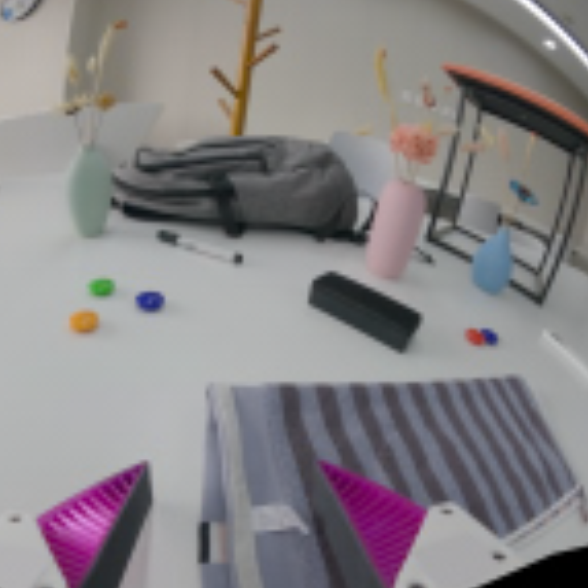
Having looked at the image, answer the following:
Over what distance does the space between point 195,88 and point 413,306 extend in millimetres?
2399

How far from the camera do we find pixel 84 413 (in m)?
0.215

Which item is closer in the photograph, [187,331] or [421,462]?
[421,462]

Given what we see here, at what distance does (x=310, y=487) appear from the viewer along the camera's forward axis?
0.645 ft

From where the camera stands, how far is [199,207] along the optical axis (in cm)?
56.9

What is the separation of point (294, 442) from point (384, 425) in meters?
0.077

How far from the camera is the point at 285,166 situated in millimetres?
626

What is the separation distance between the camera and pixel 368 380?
32.4cm

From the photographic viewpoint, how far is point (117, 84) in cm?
204.8

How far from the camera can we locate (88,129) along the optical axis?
1.167 metres

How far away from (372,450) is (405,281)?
385mm

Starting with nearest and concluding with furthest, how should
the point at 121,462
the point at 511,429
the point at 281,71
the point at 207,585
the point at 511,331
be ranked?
the point at 207,585 → the point at 121,462 → the point at 511,429 → the point at 511,331 → the point at 281,71

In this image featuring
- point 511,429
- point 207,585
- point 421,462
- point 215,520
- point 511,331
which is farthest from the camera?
point 511,331

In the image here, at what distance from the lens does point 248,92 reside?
103.0 cm

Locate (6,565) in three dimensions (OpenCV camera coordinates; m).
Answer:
(-0.070, 0.068, 0.047)

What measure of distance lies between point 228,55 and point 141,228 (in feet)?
7.273

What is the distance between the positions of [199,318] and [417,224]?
1.177 ft

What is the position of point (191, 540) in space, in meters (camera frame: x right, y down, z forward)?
(-0.052, 0.134, 0.157)

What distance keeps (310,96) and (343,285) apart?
7.926 ft

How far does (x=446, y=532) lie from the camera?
0.084m

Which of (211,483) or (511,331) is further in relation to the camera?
(511,331)

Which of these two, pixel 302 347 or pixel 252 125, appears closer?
pixel 302 347

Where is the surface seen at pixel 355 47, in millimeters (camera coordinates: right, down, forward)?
(545, -1849, 2181)
